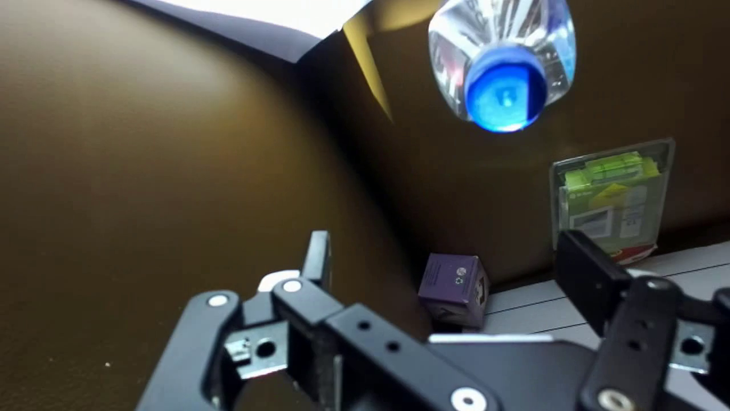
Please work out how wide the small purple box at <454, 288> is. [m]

roughly 0.084m

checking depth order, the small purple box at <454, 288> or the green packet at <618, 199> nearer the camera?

the green packet

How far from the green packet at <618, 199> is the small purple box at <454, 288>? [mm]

roughly 187mm

